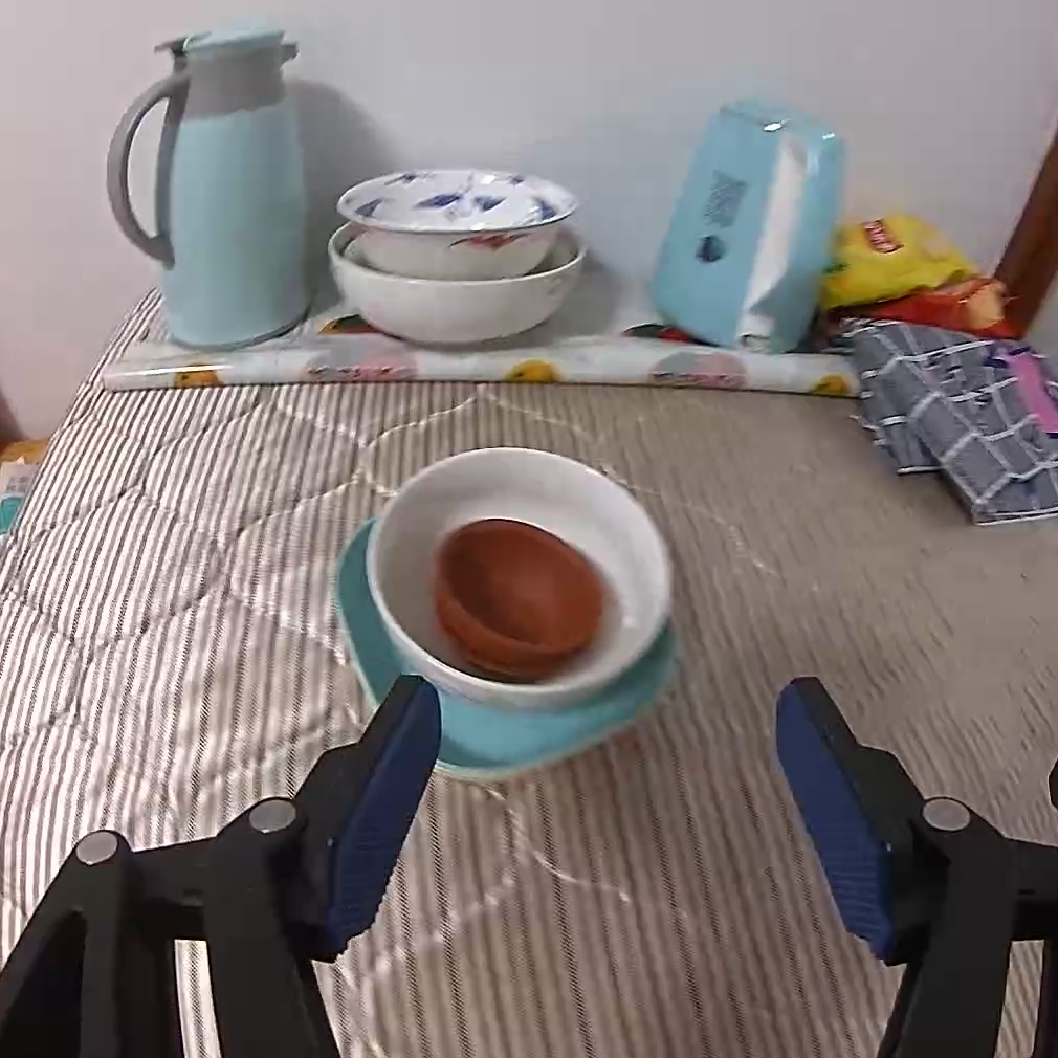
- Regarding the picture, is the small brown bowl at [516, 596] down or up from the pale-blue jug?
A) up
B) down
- B)
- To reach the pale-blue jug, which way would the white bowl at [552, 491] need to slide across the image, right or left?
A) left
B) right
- A)
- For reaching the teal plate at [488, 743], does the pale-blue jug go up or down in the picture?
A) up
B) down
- B)
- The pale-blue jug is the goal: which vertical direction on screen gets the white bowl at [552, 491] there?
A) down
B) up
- B)
